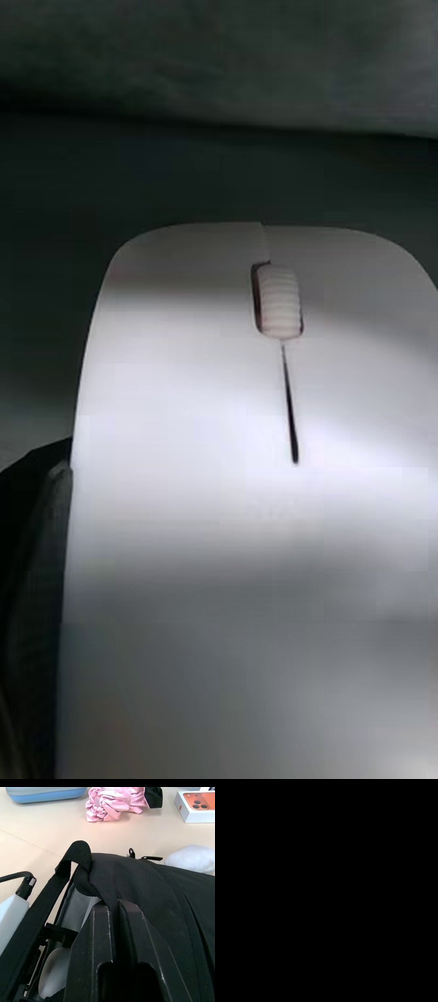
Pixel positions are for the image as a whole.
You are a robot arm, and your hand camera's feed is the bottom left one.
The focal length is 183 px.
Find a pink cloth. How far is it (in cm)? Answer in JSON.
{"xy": [115, 799], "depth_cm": 38.5}
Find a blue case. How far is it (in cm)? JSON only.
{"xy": [45, 789], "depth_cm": 42.6}
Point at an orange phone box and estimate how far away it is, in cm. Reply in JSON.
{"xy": [212, 806], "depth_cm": 40.4}
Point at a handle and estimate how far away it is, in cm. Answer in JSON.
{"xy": [80, 855], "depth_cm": 13.1}
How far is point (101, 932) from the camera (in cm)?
6.6
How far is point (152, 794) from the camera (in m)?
0.383
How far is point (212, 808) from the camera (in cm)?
39.9
